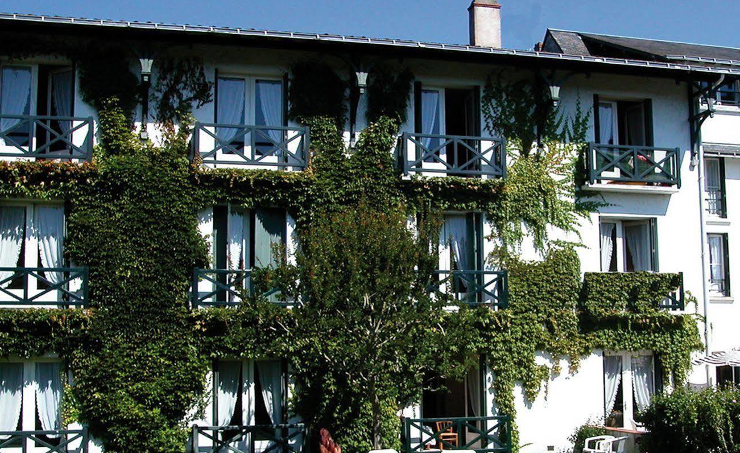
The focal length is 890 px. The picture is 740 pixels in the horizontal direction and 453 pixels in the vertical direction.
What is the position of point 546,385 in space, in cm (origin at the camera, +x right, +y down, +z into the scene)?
(395, 356, 1969)

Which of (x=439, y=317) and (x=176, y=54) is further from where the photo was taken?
(x=176, y=54)

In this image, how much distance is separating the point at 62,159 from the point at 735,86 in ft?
63.2

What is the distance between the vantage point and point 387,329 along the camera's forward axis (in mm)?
16057

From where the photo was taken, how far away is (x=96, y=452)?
17.8 m

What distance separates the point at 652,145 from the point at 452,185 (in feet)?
18.2

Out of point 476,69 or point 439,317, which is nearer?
point 439,317

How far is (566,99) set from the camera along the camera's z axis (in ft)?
69.6

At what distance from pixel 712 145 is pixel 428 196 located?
10300mm

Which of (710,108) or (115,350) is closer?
(115,350)

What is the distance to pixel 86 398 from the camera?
17759mm

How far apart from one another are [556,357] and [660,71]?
736cm

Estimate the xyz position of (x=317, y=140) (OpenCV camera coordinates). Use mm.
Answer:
(-1110, -1847, 19517)

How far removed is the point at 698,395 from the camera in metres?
14.8

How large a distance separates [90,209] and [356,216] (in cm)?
558

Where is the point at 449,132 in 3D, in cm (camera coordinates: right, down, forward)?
(187, -221, 2106)

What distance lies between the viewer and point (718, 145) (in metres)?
25.3

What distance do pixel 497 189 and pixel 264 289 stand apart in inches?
245

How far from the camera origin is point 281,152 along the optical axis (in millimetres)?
19403

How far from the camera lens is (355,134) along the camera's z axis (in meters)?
19.8

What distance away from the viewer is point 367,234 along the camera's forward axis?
16.2 m
